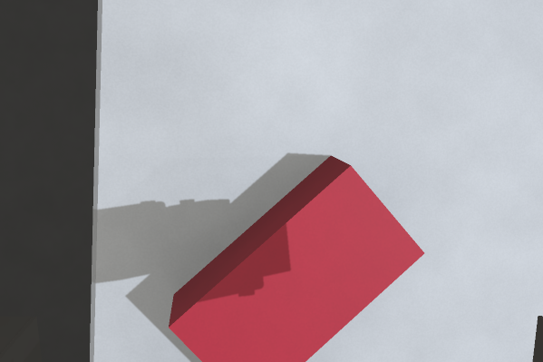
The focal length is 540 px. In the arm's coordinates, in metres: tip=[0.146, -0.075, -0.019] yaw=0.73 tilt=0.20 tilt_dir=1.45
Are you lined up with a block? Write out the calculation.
Block: pixel (295, 273)
Spot straight below the gripper: (255, 252)
Offset right in the image ≈ 0.014 m
Offset up in the image ≈ -0.008 m
Image right, in the arm's axes = (cos(yaw), sin(yaw)) = (cos(0.73), sin(0.73)) = (0.745, 0.667)
Image up, in the arm's axes = (-sin(yaw), cos(yaw)) = (-0.667, 0.745)
Move = offset right × image right + offset up × image up = 0.014 × (0.745, 0.667) + (-0.008) × (-0.667, 0.745) = (0.016, 0.003) m
Goal = tip + move = (0.146, -0.075) + (0.016, 0.003) = (0.162, -0.072) m
Length of the move = √(0.016² + 0.003²) = 0.016 m
Lined up (within 0.02 m)? 0.016 < 0.02, so yes
